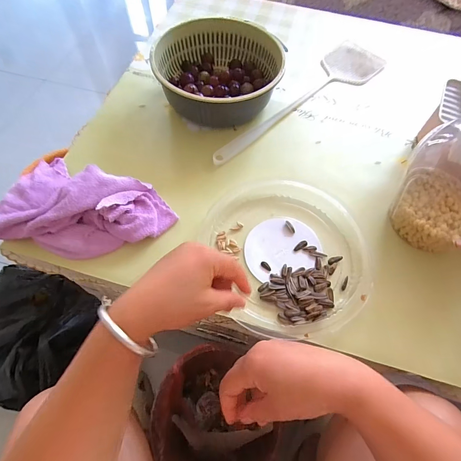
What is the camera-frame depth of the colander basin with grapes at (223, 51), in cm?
54.1
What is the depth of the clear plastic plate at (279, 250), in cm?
41.4
